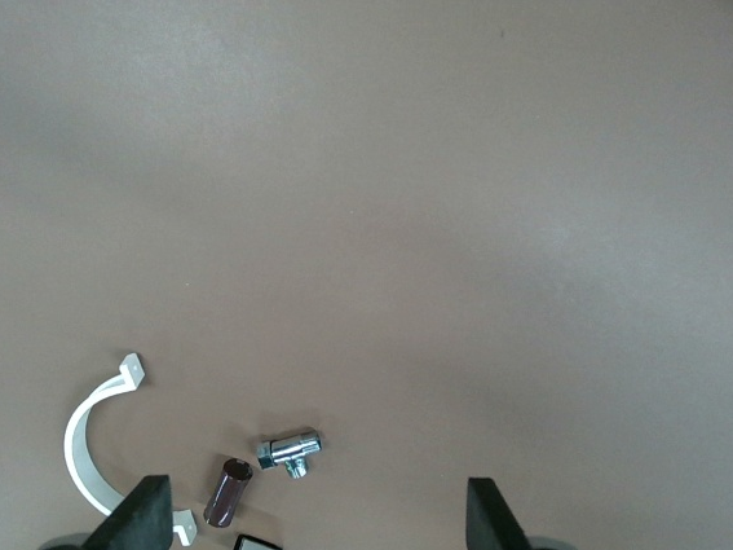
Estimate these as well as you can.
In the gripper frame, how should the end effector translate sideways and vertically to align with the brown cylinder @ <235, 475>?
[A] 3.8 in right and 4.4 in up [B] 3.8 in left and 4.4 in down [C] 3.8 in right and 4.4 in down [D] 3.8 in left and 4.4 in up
B

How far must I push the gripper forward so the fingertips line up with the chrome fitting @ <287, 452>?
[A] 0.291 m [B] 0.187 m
A

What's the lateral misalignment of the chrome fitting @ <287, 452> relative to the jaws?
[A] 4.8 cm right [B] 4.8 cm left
B

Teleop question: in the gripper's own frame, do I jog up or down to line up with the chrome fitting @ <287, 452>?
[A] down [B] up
A

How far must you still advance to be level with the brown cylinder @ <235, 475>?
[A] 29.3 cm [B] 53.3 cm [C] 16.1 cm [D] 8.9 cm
A

